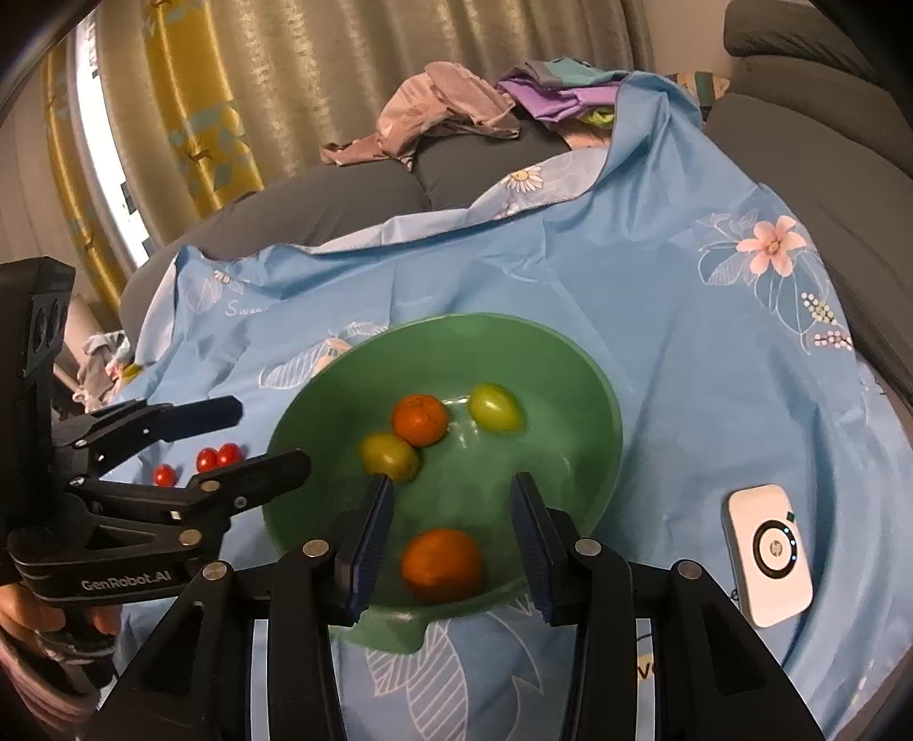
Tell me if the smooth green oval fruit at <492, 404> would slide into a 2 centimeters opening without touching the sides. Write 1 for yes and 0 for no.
0
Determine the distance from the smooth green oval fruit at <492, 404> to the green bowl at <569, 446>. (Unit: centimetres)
6.2 centimeters
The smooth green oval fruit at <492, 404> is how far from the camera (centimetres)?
25.1 centimeters
